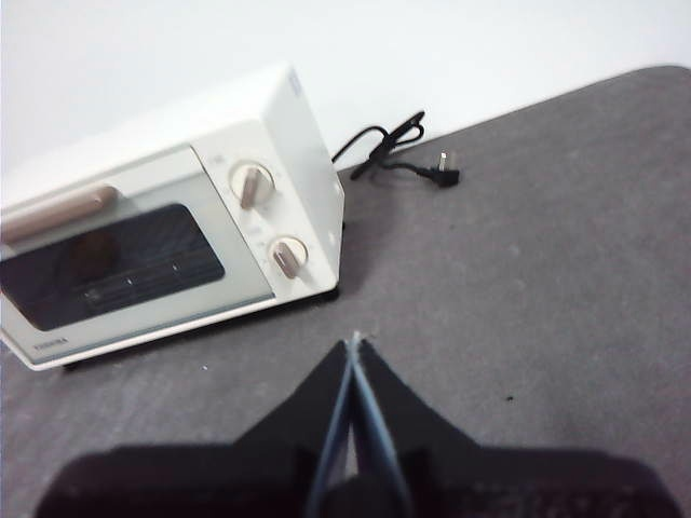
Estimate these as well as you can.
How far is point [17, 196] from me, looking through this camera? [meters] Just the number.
0.430
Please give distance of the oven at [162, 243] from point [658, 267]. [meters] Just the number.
0.422
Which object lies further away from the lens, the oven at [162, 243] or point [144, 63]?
point [144, 63]
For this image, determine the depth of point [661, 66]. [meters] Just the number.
0.709
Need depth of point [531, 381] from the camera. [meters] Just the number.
0.341
